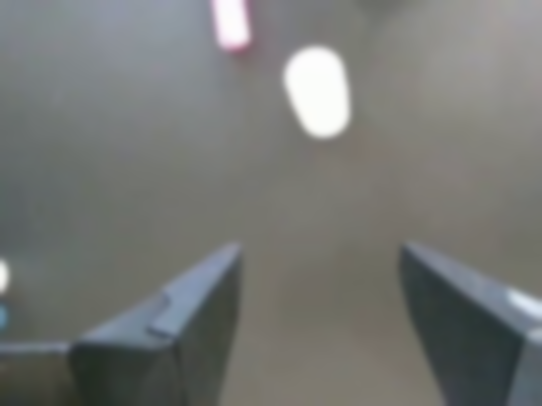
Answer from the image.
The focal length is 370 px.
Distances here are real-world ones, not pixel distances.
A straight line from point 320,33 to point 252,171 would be 11.0 cm long.
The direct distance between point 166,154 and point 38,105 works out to 12.9 cm.
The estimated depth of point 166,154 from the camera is 27.6 cm.
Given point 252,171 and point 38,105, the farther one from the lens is point 38,105.
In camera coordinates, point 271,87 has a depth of 26.4 cm.
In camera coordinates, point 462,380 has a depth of 7.5 cm.
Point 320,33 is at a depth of 26.1 cm.
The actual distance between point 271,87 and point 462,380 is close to 22.7 cm.
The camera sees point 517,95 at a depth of 22.1 cm.
